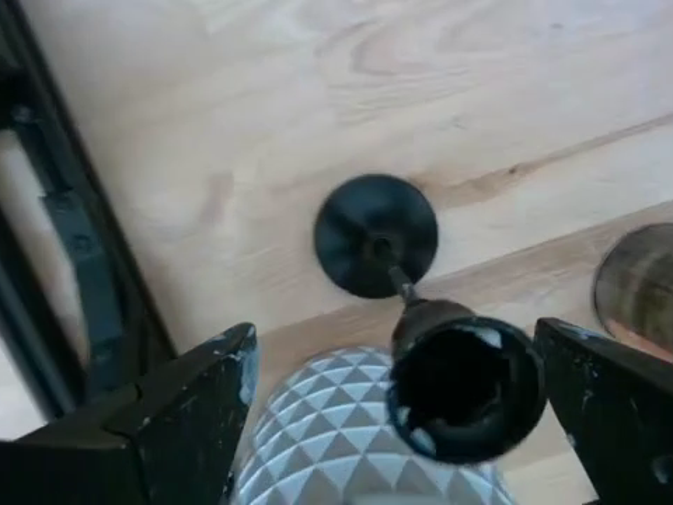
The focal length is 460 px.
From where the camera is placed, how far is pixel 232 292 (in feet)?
0.880

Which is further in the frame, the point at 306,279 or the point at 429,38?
the point at 306,279

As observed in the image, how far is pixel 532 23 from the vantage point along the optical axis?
23.4cm

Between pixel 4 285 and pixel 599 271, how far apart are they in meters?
0.334

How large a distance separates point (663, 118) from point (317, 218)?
7.86 inches

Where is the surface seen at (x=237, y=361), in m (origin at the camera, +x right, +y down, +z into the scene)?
(-0.020, 0.022, 0.092)

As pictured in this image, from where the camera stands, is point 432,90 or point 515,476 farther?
point 515,476

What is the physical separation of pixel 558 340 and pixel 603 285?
0.648 feet

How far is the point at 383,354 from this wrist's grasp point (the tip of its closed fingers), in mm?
145

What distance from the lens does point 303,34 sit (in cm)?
23.6

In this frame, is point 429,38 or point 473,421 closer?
point 473,421

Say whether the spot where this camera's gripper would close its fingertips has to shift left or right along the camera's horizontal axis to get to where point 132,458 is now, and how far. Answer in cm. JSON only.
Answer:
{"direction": "left", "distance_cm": 4.0}

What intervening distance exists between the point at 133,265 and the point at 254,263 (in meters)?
0.067

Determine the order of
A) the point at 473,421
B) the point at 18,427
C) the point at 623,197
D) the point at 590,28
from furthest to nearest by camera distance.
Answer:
1. the point at 18,427
2. the point at 623,197
3. the point at 590,28
4. the point at 473,421

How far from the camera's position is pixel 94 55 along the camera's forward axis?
240mm

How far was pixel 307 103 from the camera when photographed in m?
0.244

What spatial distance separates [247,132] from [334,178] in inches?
2.09

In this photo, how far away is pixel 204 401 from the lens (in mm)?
78

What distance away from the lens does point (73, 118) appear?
0.805ft

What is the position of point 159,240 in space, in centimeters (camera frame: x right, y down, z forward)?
(-10.1, -0.7, 26.1)

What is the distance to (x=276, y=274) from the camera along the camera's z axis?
10.46 inches

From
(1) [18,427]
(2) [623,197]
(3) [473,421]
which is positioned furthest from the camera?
(1) [18,427]

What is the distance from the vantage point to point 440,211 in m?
0.257

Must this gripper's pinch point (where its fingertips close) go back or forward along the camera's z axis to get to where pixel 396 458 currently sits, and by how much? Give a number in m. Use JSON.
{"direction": "forward", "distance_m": 0.052}

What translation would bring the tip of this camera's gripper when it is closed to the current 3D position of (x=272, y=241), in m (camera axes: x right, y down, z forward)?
(-0.050, -0.026, 0.152)

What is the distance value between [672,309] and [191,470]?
22.2cm

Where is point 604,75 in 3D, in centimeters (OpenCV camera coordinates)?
(14.5, -9.6, 23.9)
